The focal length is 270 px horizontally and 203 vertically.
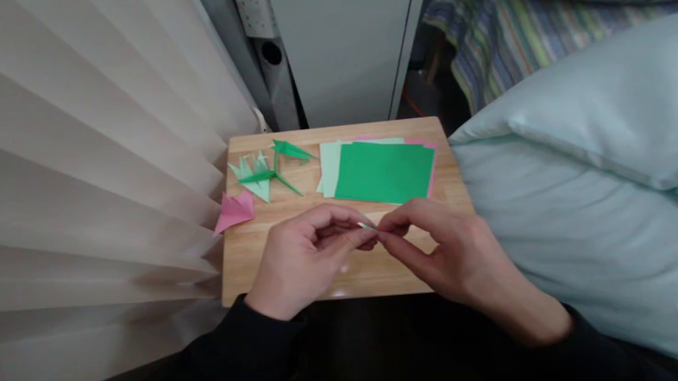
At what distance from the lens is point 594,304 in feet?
1.01

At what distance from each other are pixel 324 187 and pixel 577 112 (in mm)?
344

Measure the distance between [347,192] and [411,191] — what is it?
0.344 feet

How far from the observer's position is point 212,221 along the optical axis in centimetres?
45.2

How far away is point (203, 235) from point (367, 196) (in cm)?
27.7

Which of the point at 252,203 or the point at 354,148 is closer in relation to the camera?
the point at 252,203

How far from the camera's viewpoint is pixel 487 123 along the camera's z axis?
0.43 meters

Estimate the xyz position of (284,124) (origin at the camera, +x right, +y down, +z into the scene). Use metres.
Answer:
(-0.173, -0.272, 0.904)

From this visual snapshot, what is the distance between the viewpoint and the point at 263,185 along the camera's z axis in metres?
0.48

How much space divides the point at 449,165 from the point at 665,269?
30.2 cm

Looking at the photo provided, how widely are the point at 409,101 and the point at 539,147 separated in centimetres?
74.8

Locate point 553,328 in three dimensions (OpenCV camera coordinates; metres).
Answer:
(0.142, 0.121, 0.170)

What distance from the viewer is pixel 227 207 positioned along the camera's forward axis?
435 mm

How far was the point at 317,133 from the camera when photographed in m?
0.54

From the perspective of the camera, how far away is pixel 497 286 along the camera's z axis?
179 millimetres

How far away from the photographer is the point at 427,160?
1.605 feet

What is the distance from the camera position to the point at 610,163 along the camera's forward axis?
326 millimetres

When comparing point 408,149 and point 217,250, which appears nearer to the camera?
point 217,250

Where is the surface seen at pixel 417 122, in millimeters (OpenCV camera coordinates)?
(144, -163, 534)

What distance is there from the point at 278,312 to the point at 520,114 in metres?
0.42
